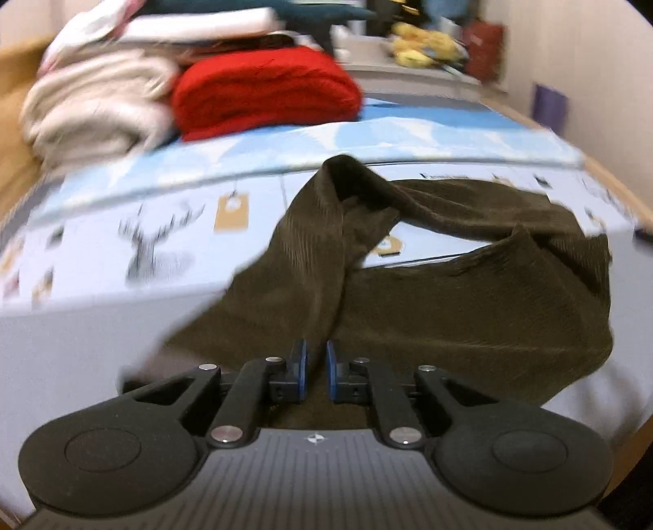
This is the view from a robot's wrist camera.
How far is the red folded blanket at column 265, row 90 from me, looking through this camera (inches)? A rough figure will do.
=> 29
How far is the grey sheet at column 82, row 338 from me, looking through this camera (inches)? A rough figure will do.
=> 13
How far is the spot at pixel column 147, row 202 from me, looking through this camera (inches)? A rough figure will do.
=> 23
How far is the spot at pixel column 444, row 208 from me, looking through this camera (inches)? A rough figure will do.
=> 20
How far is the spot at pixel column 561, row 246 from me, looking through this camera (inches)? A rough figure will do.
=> 15
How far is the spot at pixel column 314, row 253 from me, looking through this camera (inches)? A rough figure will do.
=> 14
